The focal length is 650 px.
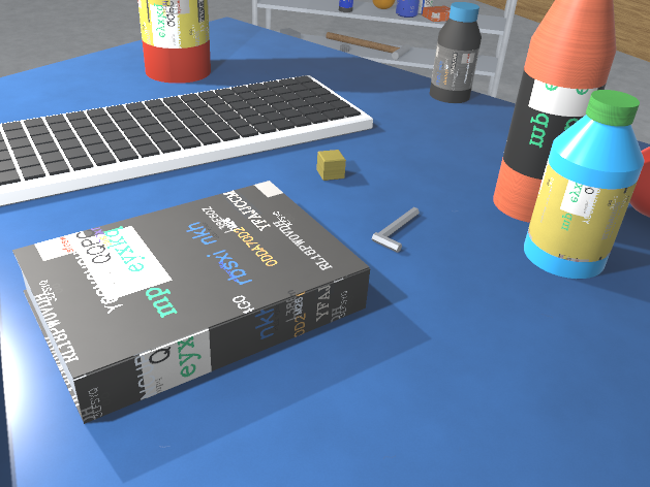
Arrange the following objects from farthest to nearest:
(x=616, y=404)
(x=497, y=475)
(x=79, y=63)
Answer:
1. (x=79, y=63)
2. (x=616, y=404)
3. (x=497, y=475)

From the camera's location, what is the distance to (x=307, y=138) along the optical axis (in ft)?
2.060

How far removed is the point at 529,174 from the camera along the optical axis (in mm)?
513

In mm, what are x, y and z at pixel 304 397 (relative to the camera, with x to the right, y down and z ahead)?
(-12, 87, 366)

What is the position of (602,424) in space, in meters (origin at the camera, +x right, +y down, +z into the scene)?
(0.154, 0.101, 0.363)

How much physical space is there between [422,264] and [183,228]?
0.568 ft

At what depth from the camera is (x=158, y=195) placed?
1.758 feet

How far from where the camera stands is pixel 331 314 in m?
0.415

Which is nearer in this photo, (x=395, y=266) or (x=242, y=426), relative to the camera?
(x=242, y=426)

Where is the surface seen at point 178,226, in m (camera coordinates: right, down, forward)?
(-0.099, -0.012, 0.440)

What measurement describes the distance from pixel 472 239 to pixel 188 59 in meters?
0.402

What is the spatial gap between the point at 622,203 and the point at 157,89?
1.635ft

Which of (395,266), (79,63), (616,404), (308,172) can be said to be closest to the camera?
(616,404)

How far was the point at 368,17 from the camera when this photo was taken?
2263mm

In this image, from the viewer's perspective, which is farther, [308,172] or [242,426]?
[308,172]

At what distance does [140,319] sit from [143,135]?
0.901 feet

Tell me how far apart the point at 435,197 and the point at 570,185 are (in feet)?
0.455

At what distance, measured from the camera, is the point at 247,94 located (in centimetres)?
67.9

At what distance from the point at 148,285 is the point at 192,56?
1.370 ft

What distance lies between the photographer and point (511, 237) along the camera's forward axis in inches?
20.23

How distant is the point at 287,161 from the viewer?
0.598 meters

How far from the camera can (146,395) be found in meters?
0.358
